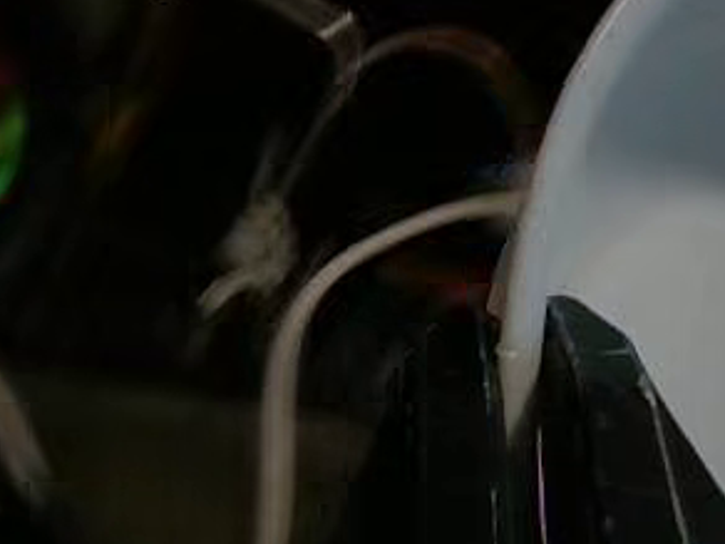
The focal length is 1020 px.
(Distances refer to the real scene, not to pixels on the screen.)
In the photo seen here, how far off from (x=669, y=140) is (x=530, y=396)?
0.056m

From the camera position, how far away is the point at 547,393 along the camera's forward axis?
9.3 centimetres

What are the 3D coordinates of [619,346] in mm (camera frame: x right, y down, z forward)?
(23, 7, 92)

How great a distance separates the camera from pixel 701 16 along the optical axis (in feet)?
0.393

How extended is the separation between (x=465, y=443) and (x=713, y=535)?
0.065 feet

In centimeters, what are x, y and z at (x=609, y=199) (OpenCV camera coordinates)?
(3.2, -0.9, 13.0)

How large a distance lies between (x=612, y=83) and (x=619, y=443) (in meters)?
0.037

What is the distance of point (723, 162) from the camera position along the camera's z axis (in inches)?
5.56

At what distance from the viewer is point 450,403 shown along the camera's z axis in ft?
0.279

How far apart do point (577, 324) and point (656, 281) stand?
0.045 metres

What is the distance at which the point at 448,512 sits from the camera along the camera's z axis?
0.075 metres

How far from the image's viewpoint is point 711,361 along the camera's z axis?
0.455ft

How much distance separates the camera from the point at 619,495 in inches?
3.01

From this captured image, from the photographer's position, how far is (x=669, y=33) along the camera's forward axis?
0.379ft

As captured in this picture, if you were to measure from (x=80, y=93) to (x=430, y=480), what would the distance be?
32.8 cm

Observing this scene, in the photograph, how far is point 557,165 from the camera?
0.094 meters

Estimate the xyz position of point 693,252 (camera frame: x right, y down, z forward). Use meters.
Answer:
(0.046, -0.003, 0.140)
